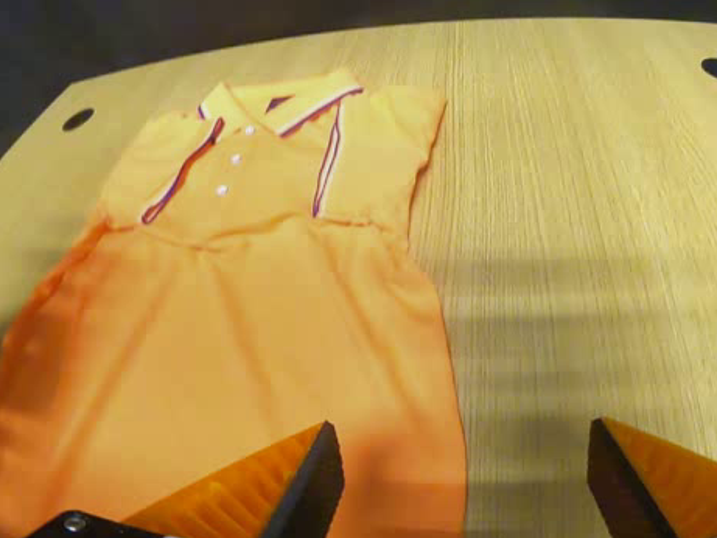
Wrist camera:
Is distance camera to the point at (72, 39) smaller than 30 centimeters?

No.

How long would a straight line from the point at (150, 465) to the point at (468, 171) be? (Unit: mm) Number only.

319

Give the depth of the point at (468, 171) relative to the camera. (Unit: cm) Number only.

36.5

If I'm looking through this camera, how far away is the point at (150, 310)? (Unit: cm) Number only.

33.2

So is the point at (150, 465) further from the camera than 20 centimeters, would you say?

Yes.

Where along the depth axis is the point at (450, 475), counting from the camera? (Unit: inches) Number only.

8.9

